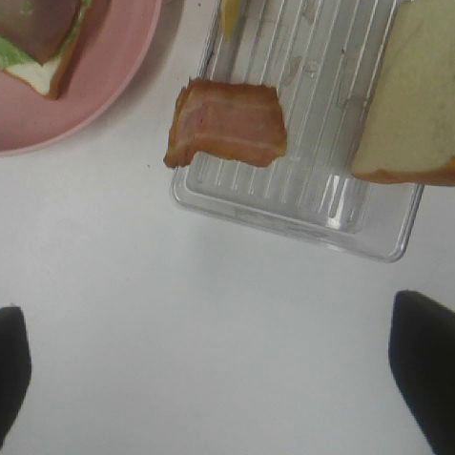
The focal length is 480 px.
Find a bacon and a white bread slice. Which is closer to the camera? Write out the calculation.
Bacon: pixel (228, 121), depth ≈ 29.2 cm
White bread slice: pixel (436, 125), depth ≈ 22.0 cm
Depths: 22.0 < 29.2
Answer: white bread slice
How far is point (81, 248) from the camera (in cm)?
31.0
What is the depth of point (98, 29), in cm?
29.3
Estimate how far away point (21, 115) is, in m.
0.293
